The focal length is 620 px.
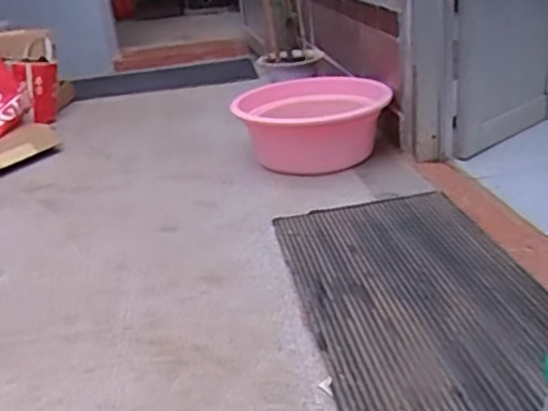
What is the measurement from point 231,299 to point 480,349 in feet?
1.49

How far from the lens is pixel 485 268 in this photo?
3.856 ft

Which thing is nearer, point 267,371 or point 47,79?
point 267,371

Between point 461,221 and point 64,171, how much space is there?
1.23 metres

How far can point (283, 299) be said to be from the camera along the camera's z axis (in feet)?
3.86

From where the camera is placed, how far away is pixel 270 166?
177.6 cm

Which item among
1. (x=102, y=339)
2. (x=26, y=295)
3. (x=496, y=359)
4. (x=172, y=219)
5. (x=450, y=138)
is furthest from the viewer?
(x=450, y=138)

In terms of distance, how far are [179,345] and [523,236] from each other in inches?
27.21

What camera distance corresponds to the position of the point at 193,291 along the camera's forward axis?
1.20 metres

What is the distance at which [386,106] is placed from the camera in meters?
1.81

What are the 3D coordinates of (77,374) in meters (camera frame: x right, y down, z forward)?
(-0.327, 0.280, 1.041)

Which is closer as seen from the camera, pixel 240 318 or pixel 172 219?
pixel 240 318

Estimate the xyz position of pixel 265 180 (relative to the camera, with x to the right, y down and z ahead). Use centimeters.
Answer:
(-2.3, -7.1, 176.7)

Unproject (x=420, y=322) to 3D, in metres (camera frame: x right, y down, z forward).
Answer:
(0.253, 0.203, 1.078)

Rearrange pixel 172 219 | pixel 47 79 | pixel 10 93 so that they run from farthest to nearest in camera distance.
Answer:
pixel 47 79, pixel 10 93, pixel 172 219

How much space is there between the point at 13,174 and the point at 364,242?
1.17 m

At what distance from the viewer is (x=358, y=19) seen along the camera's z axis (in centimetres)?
204.9

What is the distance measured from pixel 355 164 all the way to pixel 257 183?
1.012ft

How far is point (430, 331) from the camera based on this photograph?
3.442 feet

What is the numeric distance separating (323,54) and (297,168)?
3.449 ft

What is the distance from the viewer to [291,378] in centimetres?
95.2

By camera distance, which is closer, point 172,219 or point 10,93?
point 172,219

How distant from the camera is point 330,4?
2.33 m
